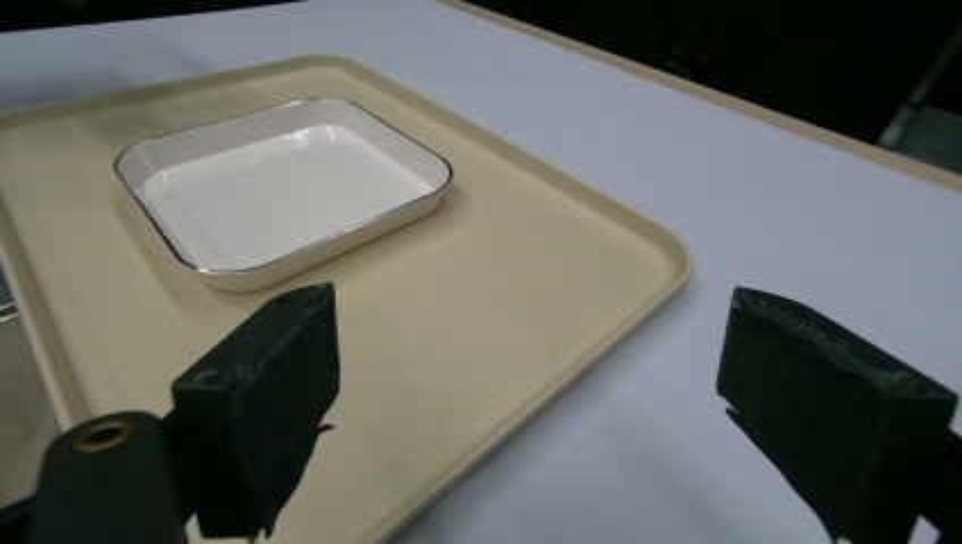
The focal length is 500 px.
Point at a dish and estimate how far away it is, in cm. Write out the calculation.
Position in the image: (273, 189)
Edges: (154, 228), (434, 151)
Apparent size = √((434 - 154)² + (228 - 151)²) = 290 px
Actual size ≈ 16.4 cm
Distance = focal length × actual size / apparent size = 500 × 16.4 / 290 = 28.3 cm
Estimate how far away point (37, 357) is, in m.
0.182
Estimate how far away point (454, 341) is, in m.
0.218
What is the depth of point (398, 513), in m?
0.158
